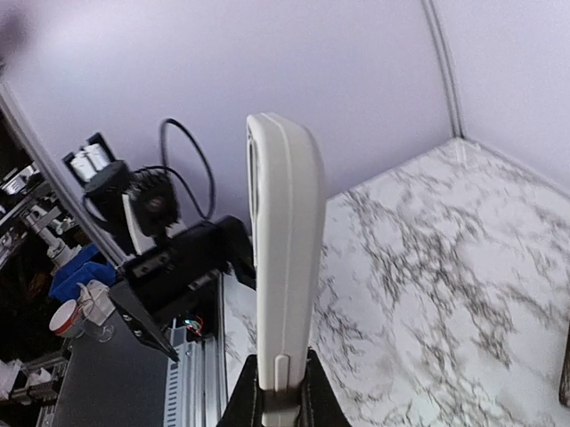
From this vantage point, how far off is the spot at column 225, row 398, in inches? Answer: 16.4 in
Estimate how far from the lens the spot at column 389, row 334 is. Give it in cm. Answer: 40.2 cm
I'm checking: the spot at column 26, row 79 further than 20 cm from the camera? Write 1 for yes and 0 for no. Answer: 1
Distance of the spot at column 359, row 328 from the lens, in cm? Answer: 43.4 cm
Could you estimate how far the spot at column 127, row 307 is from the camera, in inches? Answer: 9.0 in
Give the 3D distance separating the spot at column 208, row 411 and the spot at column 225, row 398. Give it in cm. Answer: 3.6 cm
